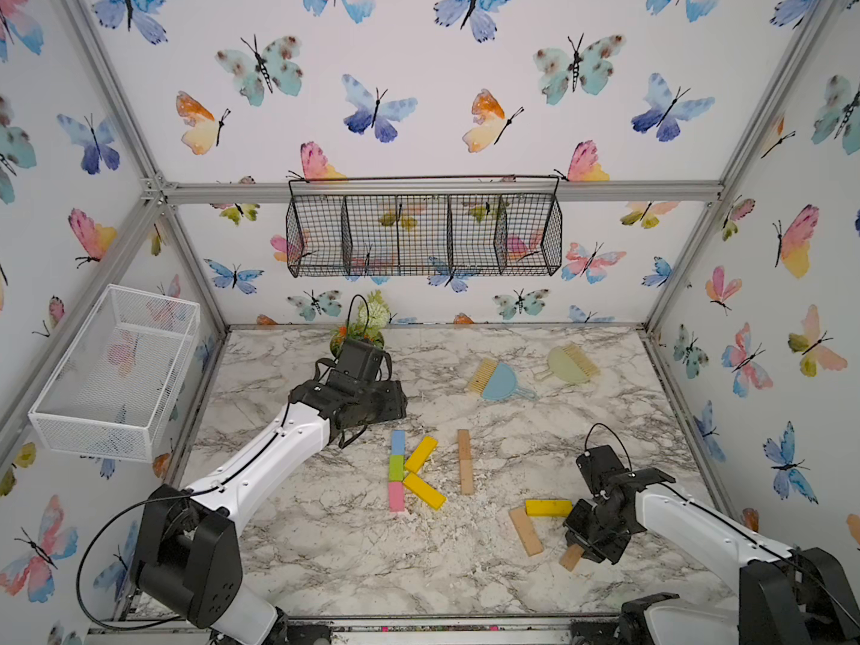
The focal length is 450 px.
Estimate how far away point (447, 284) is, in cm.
117.8
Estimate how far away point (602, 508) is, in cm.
72.3
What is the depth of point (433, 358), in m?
1.166
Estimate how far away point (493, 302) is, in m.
1.218
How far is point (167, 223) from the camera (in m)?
1.001
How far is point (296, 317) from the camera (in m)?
1.254
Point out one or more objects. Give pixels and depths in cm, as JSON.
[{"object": "pink block", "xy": [396, 491], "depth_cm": 93.1}, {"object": "wooden block", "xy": [529, 539], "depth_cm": 86.7}]
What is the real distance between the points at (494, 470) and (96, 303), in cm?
78.5
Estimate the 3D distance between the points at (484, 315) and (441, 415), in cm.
35.2
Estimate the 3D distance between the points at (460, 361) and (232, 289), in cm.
62.1
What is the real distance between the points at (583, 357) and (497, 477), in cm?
42.6
